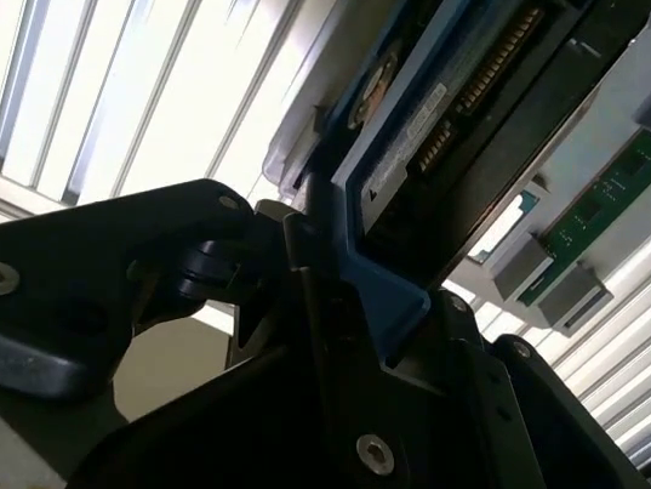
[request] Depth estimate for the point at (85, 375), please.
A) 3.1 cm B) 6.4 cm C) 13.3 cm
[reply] B
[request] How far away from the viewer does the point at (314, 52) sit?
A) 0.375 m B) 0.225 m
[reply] B
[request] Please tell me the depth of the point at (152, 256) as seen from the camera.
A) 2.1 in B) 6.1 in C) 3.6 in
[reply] C
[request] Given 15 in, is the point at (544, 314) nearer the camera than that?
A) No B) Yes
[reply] B
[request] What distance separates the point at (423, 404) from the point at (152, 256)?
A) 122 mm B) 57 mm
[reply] B
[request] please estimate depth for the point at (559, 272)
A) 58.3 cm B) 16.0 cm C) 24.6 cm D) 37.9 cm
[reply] C
